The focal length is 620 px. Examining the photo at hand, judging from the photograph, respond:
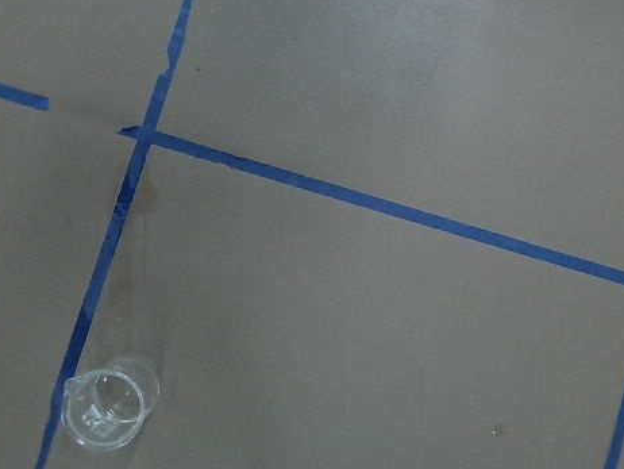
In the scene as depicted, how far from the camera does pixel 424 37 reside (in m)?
0.46

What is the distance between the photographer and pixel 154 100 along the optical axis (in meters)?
0.46

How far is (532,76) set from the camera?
1.526 feet

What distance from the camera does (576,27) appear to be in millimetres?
467

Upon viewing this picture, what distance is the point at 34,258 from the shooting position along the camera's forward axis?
45.2cm

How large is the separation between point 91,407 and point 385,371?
209 millimetres

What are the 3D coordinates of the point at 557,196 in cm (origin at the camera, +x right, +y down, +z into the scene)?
(18.6, -2.9, 46.3)

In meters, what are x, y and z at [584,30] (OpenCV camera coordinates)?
(0.210, -0.158, 0.467)

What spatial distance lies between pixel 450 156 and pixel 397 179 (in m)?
0.04

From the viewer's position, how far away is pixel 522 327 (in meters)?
0.46

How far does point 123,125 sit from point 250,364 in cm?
19.4

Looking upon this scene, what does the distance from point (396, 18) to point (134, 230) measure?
248 millimetres

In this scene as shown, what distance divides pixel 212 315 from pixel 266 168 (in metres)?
0.11

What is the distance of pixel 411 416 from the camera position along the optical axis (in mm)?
457

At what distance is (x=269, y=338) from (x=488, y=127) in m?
0.23

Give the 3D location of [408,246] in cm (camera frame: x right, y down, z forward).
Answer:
(7.2, 0.9, 46.0)

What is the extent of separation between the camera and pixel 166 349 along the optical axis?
453mm

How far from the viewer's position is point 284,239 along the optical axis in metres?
0.46
